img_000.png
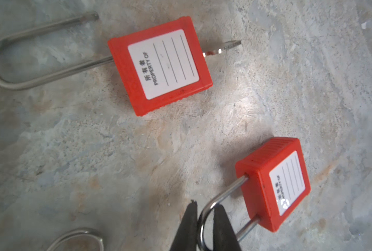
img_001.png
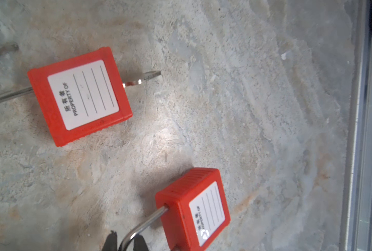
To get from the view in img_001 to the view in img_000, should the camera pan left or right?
left

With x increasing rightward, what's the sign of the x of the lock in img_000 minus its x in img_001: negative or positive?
positive

